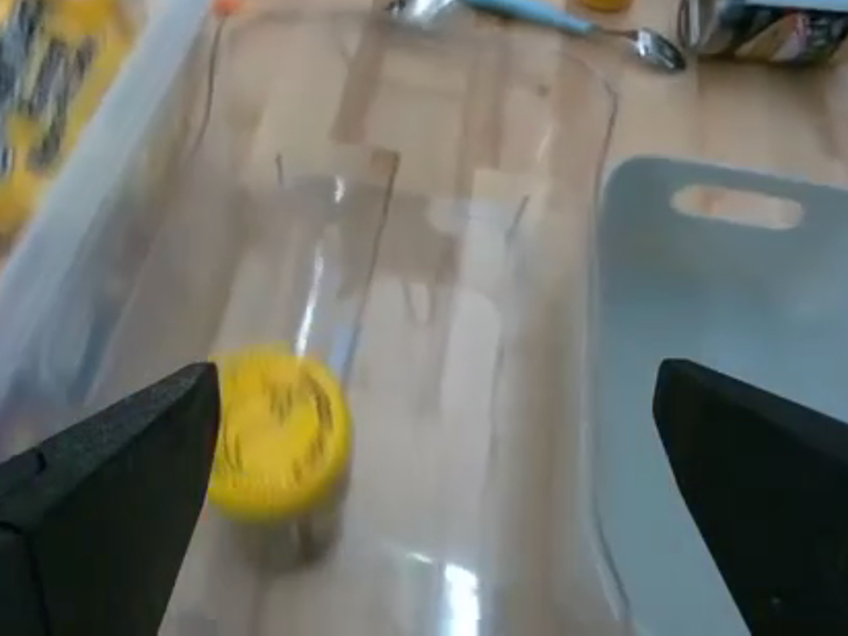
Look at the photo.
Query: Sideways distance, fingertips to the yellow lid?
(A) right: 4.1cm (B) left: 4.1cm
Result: (B)
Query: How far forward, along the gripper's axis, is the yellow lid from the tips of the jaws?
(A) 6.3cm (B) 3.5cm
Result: (A)
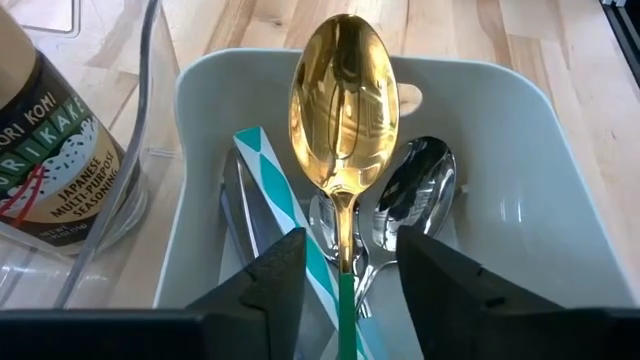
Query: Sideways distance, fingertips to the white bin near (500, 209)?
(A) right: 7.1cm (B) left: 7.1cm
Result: (A)
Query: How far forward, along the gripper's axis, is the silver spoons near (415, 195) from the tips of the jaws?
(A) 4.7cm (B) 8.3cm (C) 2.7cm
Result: (A)
